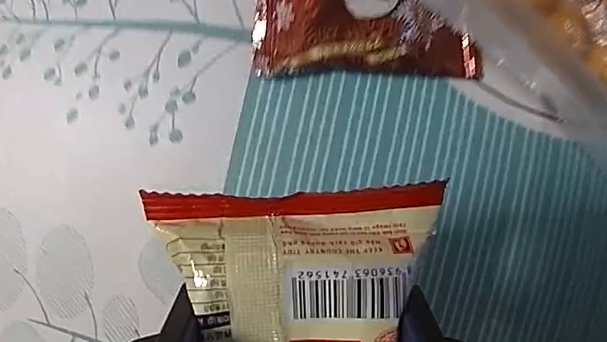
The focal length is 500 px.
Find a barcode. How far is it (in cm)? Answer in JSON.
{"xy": [350, 296], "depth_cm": 10.0}
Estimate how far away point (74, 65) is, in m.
0.18
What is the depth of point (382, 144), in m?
0.17
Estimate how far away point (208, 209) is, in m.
0.10
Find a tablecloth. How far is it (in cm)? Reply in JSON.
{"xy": [496, 193], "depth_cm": 17.0}
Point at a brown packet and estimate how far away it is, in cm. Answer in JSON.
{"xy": [361, 32], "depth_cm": 17.2}
